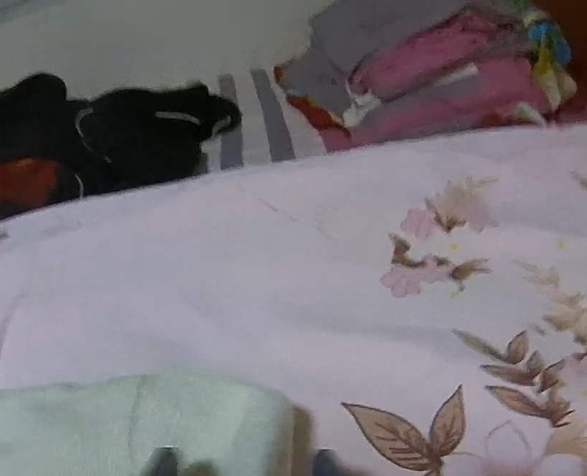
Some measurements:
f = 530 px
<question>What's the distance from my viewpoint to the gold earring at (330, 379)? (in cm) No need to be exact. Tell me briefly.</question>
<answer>I don't see the gold earring anywhere in the frame.</answer>
